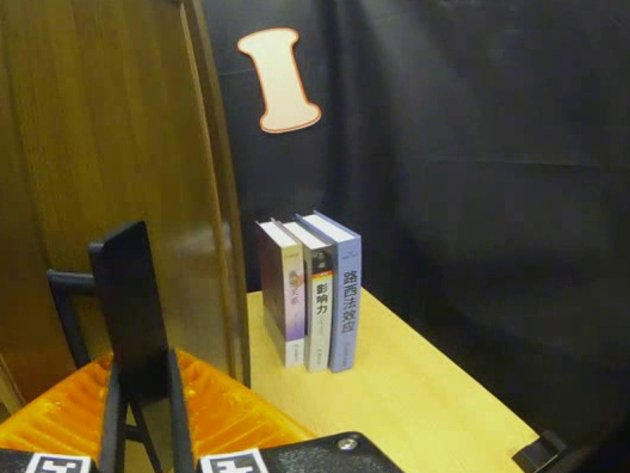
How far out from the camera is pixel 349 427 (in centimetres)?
48.8

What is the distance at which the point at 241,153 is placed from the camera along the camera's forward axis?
993 millimetres

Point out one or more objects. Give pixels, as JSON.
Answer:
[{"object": "black cloth wall", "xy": [512, 100]}]

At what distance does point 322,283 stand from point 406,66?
0.580 metres

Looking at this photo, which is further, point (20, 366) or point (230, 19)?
point (230, 19)

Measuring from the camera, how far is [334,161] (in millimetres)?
1073

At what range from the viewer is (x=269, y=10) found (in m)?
0.902

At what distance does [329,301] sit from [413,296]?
15.69 inches

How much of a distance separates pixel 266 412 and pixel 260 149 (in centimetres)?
96.5

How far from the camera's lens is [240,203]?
103.4 centimetres

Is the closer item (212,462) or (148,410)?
(212,462)

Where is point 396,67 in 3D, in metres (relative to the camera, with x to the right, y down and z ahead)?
(0.226, -0.416, 0.812)

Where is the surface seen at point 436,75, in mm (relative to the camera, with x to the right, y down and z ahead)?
(287, -346, 719)

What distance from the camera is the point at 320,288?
555 mm

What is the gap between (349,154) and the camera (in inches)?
41.47

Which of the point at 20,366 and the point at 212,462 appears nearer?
the point at 212,462

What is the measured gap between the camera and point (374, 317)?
2.459 ft

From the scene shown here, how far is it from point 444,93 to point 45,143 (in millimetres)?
752
